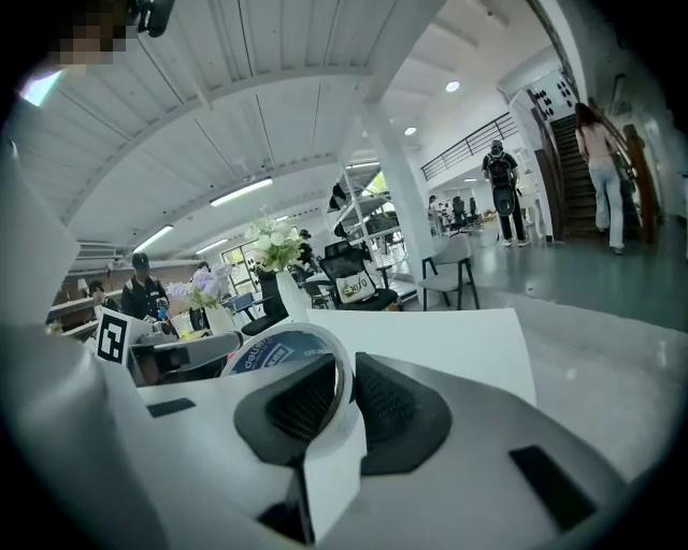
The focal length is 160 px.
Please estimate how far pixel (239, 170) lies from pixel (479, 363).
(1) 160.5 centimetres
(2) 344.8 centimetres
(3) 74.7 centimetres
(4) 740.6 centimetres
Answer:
(2) 344.8 centimetres
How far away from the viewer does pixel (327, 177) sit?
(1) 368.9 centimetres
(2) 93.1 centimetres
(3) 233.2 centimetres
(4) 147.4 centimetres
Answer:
(1) 368.9 centimetres
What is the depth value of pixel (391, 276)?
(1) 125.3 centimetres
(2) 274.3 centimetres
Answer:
(2) 274.3 centimetres
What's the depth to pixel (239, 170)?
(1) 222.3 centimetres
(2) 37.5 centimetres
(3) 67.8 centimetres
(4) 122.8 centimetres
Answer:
(1) 222.3 centimetres
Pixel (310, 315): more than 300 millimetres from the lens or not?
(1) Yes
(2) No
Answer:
(1) Yes
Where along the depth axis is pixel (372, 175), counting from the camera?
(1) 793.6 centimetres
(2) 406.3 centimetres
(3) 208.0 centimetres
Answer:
(3) 208.0 centimetres
